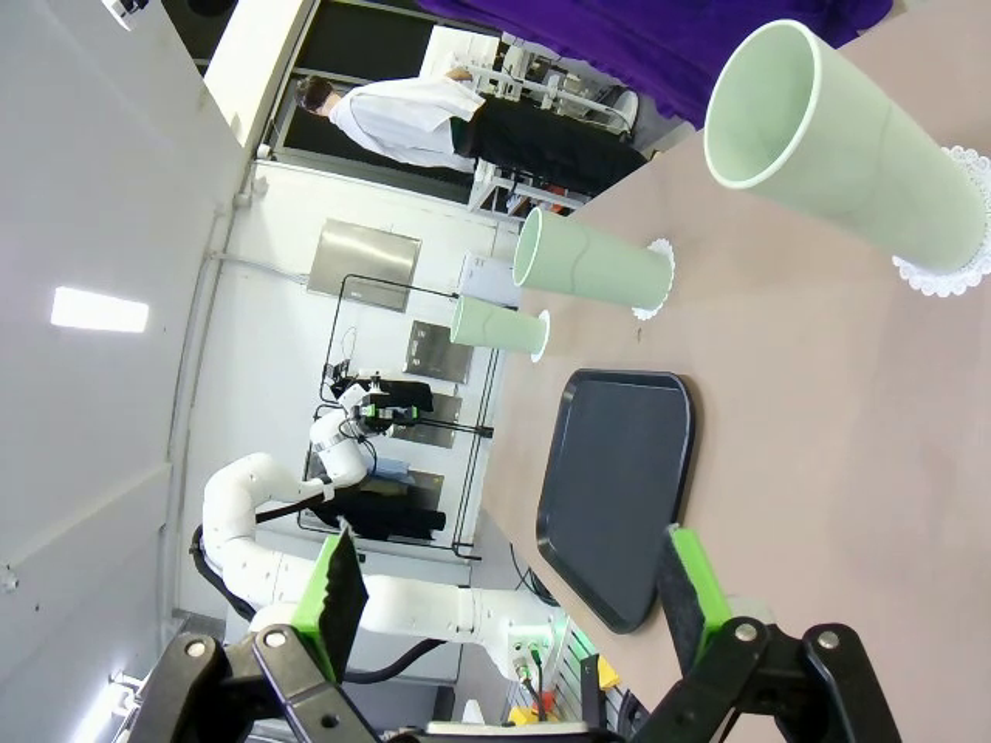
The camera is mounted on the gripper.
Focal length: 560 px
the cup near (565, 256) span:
6.9 in
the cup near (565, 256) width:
2.9 in
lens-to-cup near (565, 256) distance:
22.3 in
